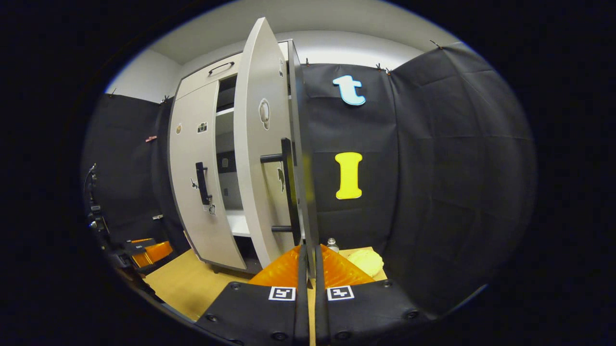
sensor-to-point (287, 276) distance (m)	0.081
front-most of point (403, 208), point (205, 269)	point (205, 269)
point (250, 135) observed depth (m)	0.149
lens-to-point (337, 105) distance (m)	0.832
